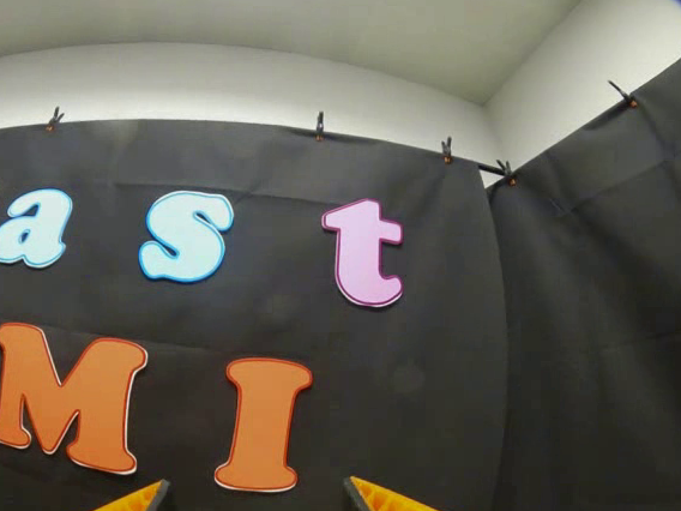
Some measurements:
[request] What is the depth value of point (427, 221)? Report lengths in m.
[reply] About 1.014 m.
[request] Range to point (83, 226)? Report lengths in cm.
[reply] I'd estimate 71.0 cm.
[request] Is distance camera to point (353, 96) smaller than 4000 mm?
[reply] yep
